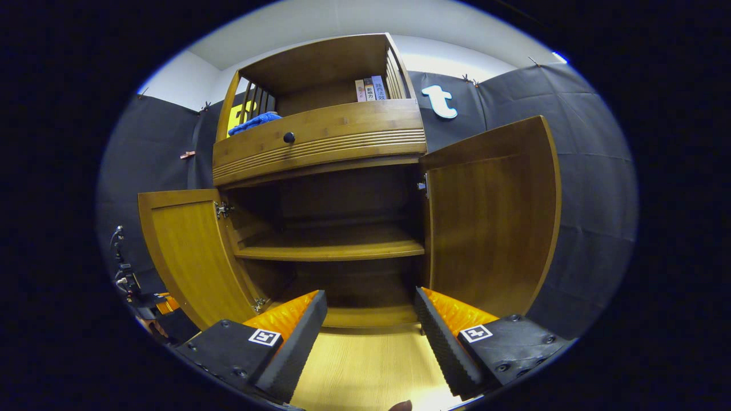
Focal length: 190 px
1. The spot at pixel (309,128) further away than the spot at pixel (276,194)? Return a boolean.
false
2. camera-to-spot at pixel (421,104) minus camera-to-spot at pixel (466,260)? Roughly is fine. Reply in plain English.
With the spot at pixel (466,260) set to zero depth, the spot at pixel (421,104) sits at 0.64 metres.
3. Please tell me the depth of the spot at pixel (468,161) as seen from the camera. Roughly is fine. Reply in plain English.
Measured from the camera, the spot at pixel (468,161) is 0.19 metres away.
